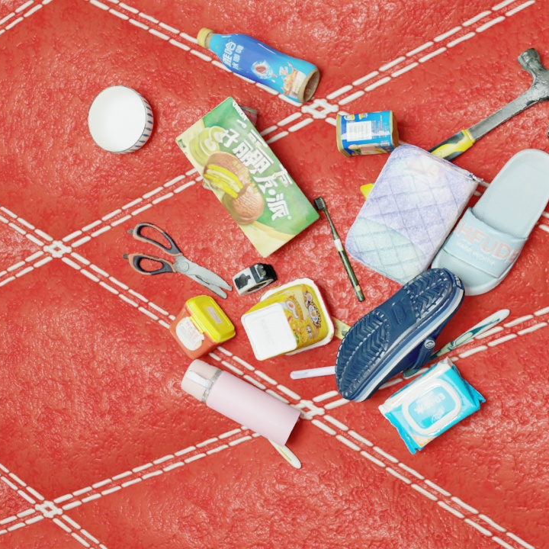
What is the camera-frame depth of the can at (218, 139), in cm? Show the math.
Edges: (251, 108), (242, 183)
Real span parallel to the image plane: about 12.7 cm
Span in pixels = sqrt((251 - 242)^2 + (183 - 108)^2) = 76 px
Focal length: about 700 px
Depth = focal length * real span / span in pixels = 700 * 12.7 / 76 = 117.0 cm
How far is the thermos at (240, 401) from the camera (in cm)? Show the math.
Edges: (185, 371), (292, 429)
Real span parallel to the image plane: about 20.0 cm
Span in pixels = sqrt((292 - 185)^2 + (429 - 371)^2) = 122 px
Depth = focal length * real span / span in pixels = 700 * 20.0 / 122 = 114.8 cm
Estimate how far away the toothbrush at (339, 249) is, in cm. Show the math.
Edges: (317, 197), (361, 301)
Real span parallel to the image plane: about 18.4 cm
Span in pixels = sqrt((361 - 317)^2 + (301 - 197)^2) = 113 px
Depth = focal length * real span / span in pixels = 700 * 18.4 / 113 = 114.0 cm
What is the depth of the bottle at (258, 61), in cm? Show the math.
Edges: (197, 35), (316, 88)
Real span parallel to the image plane: about 21.5 cm
Span in pixels = sqrt((316 - 197)^2 + (88 - 35)^2) = 130 px
Depth = focal length * real span / span in pixels = 700 * 21.5 / 130 = 115.8 cm
